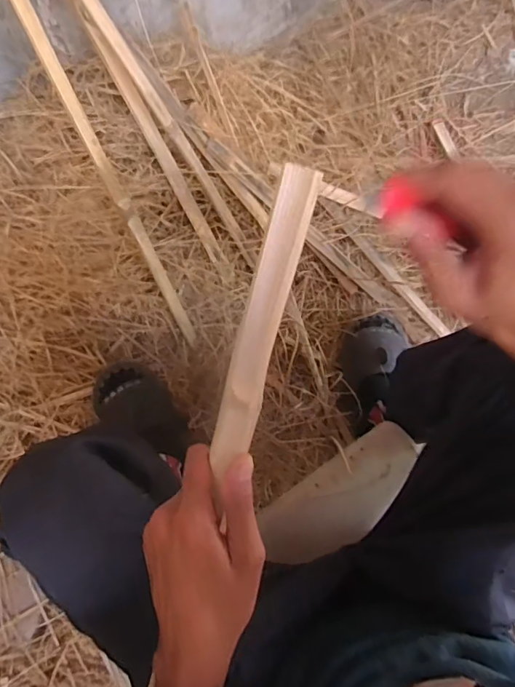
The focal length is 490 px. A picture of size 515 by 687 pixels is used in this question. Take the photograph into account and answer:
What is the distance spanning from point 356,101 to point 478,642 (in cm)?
101.9

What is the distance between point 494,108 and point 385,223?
1.040 m

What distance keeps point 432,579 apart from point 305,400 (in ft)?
1.369

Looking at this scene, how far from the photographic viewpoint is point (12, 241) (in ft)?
2.599

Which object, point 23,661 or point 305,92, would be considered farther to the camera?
point 305,92

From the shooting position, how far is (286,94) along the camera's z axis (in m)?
0.994

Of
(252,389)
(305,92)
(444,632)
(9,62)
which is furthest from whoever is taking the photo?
(305,92)

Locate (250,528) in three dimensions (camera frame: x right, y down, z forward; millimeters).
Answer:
(-5, 124, 327)

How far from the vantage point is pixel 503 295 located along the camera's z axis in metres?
0.282

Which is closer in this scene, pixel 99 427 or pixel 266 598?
pixel 266 598

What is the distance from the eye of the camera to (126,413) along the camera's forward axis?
832 millimetres

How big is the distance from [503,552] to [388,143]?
2.810 feet

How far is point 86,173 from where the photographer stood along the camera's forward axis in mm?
802

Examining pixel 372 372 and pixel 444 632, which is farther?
pixel 372 372

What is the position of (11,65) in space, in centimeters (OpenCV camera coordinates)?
(-39.4, -44.4, 78.0)

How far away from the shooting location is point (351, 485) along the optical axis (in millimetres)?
699

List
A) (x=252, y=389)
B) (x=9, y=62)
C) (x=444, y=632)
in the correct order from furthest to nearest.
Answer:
(x=9, y=62) → (x=444, y=632) → (x=252, y=389)

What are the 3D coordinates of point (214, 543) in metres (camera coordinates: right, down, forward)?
(-0.028, 0.131, 0.321)

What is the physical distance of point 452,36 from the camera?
112.4cm

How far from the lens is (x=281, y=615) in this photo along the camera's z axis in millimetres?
528

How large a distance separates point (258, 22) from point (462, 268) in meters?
1.017

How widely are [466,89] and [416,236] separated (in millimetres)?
1056

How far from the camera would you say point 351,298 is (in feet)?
3.119
